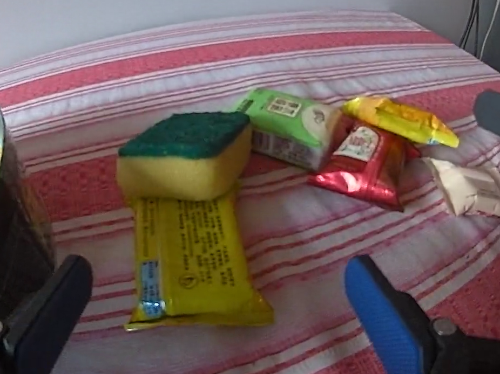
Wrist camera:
Between the long yellow packet @ column 193, row 263 and the gold snack packet @ column 398, row 119, the more distant from the lens is the gold snack packet.
From the camera's viewpoint, the farther of the red packet @ column 362, row 166 and the metal tin @ column 11, row 176 is the red packet.
The range from the camera to the green-topped yellow sponge @ column 183, row 153 is fourteen centimetres.
Side to side, the width of the green tissue pack @ column 291, row 127 is about seven centimetres.
In this image, the depth of the cream packet @ column 473, row 192 is roughly fifteen centimetres.
